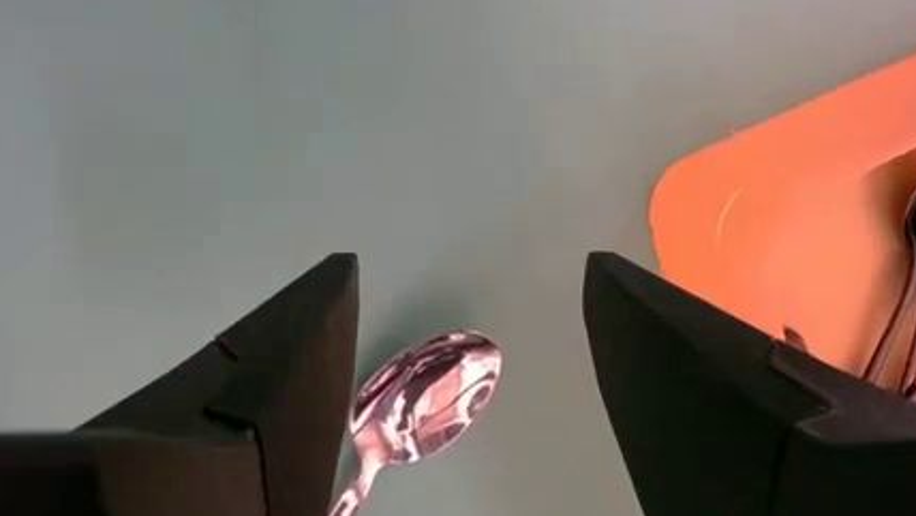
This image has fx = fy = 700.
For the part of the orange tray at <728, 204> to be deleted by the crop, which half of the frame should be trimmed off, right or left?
Right.
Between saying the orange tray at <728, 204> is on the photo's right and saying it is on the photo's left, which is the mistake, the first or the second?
The second.
